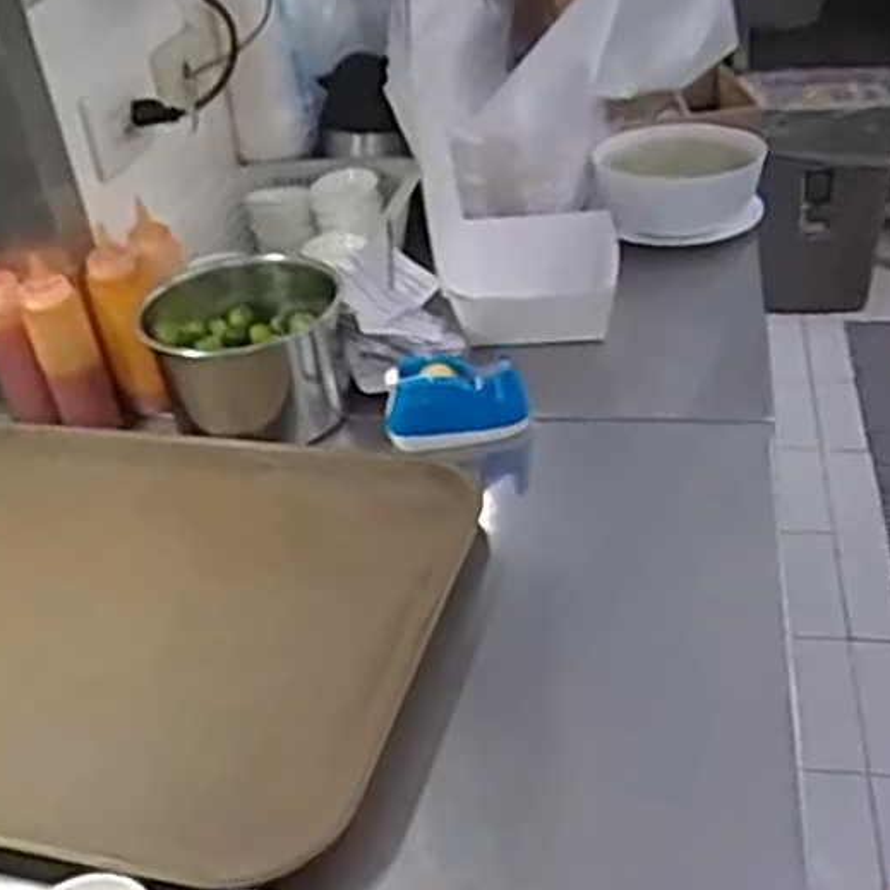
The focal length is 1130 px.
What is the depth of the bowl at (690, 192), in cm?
126.2
